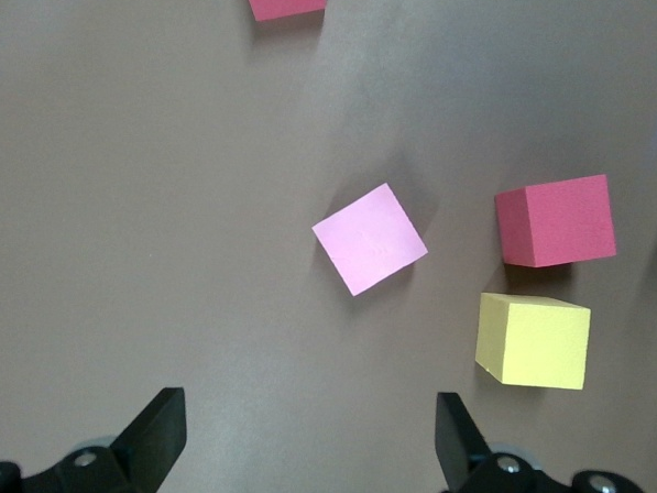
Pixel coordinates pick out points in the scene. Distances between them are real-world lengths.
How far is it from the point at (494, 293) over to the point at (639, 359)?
Roughly 14.1cm.
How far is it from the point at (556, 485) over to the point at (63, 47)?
Roughly 46.1cm.
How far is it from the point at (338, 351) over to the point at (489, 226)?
Roughly 17.0cm.
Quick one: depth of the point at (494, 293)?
The point at (494, 293) sits about 36.3cm away.
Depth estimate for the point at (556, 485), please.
It's 10.2cm away.
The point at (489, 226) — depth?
It's roughly 36.5cm from the lens.
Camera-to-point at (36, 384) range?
It's roughly 38.2cm from the lens.
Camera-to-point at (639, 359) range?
Roughly 36.2cm from the viewpoint.
